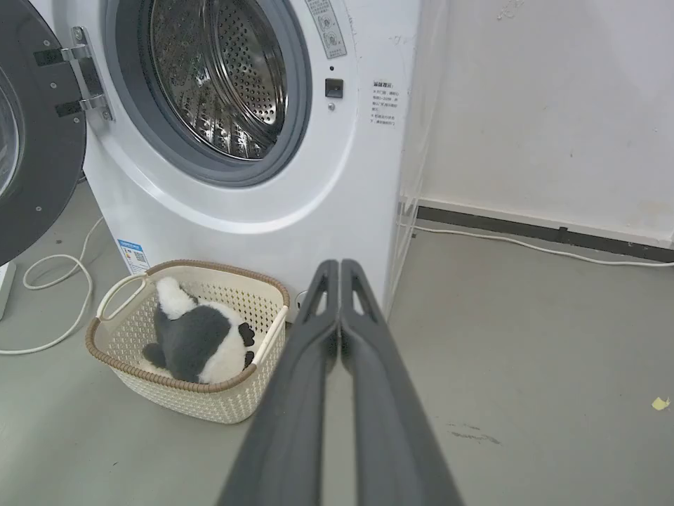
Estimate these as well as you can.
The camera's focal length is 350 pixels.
the surface at column 602, row 406 distance from lens	23.4 inches
the surface at column 102, row 79 compared to the surface at column 639, row 389, nearer	the surface at column 102, row 79
the surface at column 134, row 58 distance from lens	20.6 inches
distance between the surface at column 102, row 79 and the surface at column 477, row 194	35.0 inches
depth to the surface at column 547, row 322	29.4 inches
direct distance the surface at column 602, row 406–the surface at column 134, row 58	38.1 inches
